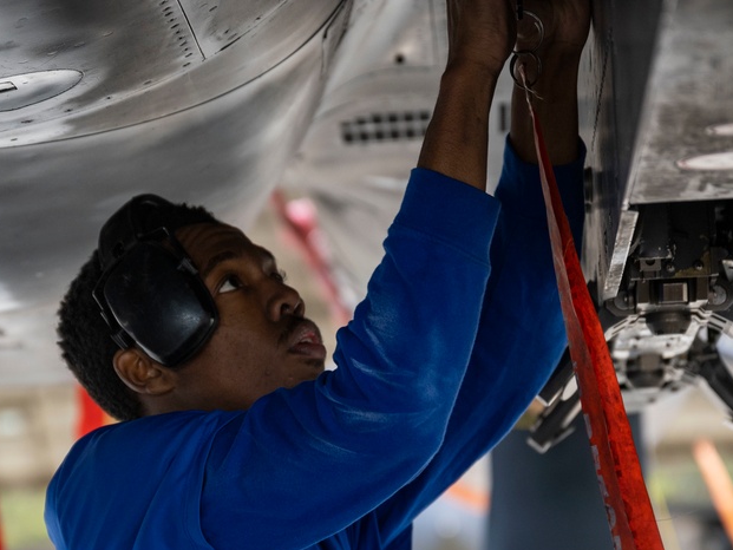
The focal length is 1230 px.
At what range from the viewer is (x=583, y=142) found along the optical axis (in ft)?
5.61

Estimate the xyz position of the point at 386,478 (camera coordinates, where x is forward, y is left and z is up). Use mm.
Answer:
(1379, -23, -227)

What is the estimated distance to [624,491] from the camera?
125cm

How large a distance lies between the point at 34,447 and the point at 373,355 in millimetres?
12125

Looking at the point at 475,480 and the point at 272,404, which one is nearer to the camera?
the point at 272,404

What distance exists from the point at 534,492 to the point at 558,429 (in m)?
1.18

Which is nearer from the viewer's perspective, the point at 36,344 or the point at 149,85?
the point at 149,85

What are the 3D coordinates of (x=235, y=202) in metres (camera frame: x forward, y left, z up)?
(2.47, 0.26, 0.15)

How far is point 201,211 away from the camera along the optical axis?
1864 millimetres

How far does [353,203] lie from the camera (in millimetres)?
3297

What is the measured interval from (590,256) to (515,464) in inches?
66.8

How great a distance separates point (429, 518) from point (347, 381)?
10.3 m

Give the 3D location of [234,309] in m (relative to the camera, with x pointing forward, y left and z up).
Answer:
(1.69, 0.18, -0.05)

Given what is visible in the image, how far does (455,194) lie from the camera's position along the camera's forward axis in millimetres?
1348

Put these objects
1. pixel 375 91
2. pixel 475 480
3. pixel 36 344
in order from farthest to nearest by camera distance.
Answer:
1. pixel 475 480
2. pixel 36 344
3. pixel 375 91

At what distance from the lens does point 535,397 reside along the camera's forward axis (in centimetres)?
179

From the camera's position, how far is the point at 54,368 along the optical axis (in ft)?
11.1

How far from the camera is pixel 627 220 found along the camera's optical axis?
4.16ft

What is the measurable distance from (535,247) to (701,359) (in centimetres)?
33

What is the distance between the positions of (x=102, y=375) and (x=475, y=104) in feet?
2.48

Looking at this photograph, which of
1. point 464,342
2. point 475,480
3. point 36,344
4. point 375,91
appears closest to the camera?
point 464,342

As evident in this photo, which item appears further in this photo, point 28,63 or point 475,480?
point 475,480

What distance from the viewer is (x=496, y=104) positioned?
8.05 feet
